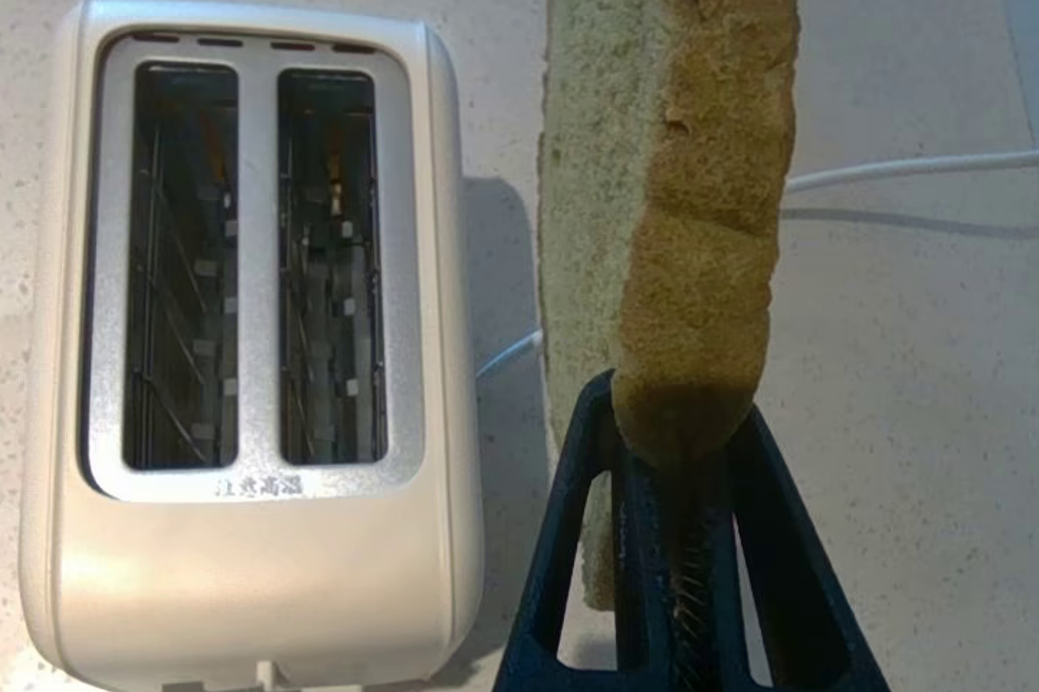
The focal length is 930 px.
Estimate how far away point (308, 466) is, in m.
0.266
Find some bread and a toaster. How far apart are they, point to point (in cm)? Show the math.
Bread: pixel (661, 285), depth ≈ 8.4 cm
Toaster: pixel (252, 540), depth ≈ 25.6 cm
Gap in the image plane ≈ 10.5 cm
Depth gap = 25.6 - 8.4 = 17.2 cm
Straight-line distance = √(gap in the image plane² + depth gap²) = √(10.5² + 17.2²) = 20.2 cm
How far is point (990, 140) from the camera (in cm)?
57.1
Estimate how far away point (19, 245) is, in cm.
41.9
